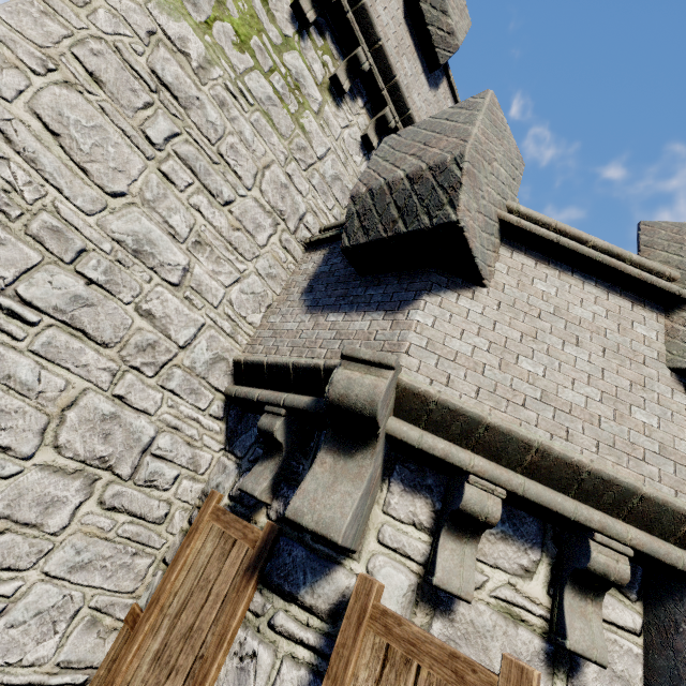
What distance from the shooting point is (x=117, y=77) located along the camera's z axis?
3.34 metres

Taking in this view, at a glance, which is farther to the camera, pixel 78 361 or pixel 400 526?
pixel 78 361

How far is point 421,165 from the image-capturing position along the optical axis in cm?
329

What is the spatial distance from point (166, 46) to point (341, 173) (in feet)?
9.31

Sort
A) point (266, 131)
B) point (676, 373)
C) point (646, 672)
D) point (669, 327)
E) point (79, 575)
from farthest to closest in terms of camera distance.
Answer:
point (266, 131)
point (669, 327)
point (676, 373)
point (79, 575)
point (646, 672)

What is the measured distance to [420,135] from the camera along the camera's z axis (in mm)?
3758

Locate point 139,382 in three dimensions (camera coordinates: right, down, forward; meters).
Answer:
(-2.07, 0.40, 3.49)

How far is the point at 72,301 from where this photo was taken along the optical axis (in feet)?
10.1

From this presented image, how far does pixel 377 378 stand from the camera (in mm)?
2689

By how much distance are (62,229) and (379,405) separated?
3.15 m

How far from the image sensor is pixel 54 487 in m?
2.98

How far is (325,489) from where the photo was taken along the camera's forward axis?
2617 mm

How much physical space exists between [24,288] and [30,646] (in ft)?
9.81

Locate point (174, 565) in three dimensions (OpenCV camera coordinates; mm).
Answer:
(-1680, 2214, 3414)

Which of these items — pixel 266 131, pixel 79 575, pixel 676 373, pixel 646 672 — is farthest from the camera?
pixel 266 131

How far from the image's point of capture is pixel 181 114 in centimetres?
380

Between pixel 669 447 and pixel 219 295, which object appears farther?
pixel 219 295

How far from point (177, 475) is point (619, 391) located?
177 inches

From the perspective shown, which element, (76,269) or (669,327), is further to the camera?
(669,327)

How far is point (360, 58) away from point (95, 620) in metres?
8.14

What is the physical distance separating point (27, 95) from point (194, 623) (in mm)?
4665

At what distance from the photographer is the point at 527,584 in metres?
2.81

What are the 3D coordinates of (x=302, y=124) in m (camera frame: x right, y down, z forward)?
(-0.60, -3.27, 5.14)
